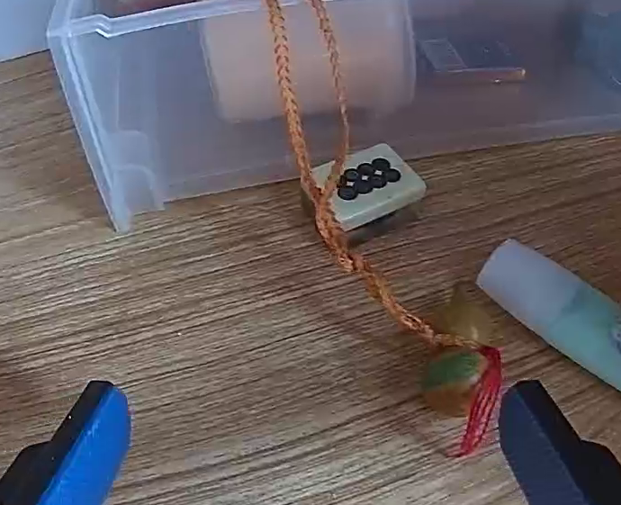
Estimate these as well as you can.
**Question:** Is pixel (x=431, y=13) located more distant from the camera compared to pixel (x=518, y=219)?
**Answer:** no

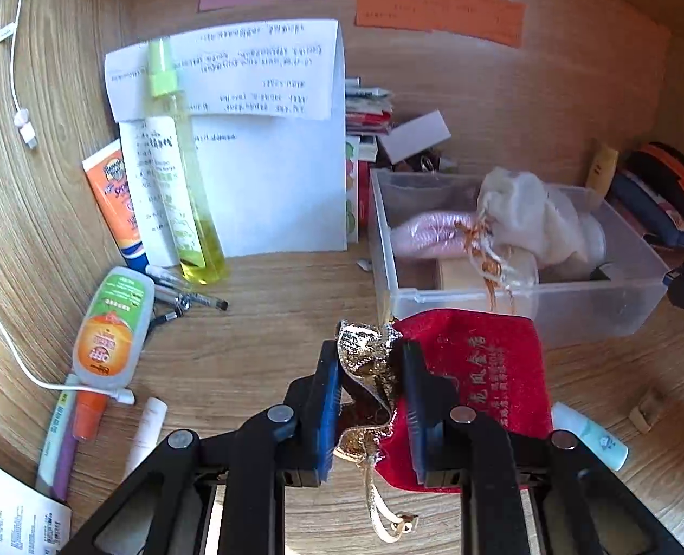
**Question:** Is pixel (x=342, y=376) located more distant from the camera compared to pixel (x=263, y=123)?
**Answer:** no

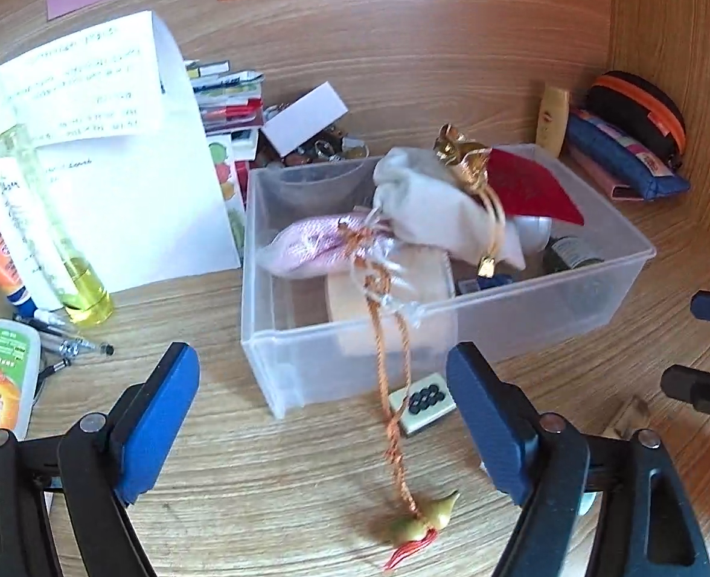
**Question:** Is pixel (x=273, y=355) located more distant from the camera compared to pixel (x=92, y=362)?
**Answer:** no

